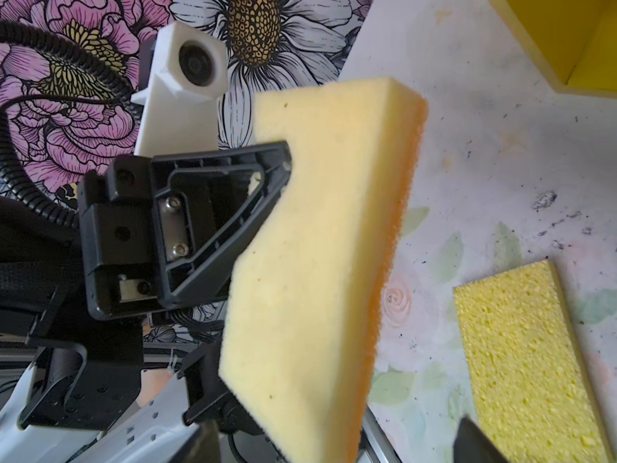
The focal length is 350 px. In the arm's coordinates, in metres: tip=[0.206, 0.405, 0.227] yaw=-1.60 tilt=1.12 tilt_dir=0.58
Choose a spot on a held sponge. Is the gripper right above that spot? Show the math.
Held sponge: at (321, 262)
Going straight down, the gripper lands at: (577, 406)
Gap right in the picture: about -0.001 m
Gap up in the picture: about 0.047 m
Picture right, in the arm's axes = (cos(yaw), sin(yaw)) = (cos(-1.60), sin(-1.60)) = (-0.029, -1.000)
Picture up, in the arm's axes = (-sin(yaw), cos(yaw)) = (1.000, -0.029)
Move = gap right * picture right + gap up * picture up = -0.001 * (-0.029, -1.000) + 0.047 * (1.000, -0.029) = (0.047, 0.000) m
Goal = tip + move = (0.206, 0.405) + (0.047, 0.000) = (0.253, 0.405) m
Distance to move = sqrt(0.047^2 + 0.000^2) = 0.047 m
Lined up (within 0.02 m)? 0.047 >= 0.02, so no
